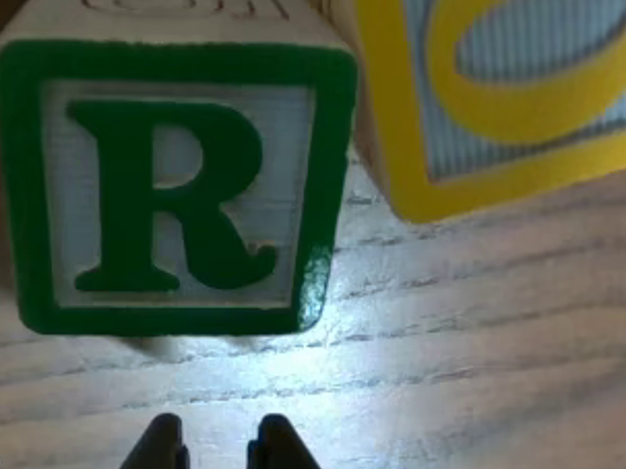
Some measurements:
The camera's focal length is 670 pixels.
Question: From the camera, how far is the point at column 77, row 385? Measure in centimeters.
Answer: 10.4

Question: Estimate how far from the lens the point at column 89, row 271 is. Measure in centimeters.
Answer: 6.0

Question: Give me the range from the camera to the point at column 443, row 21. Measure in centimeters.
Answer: 5.6

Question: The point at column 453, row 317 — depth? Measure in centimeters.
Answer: 11.1

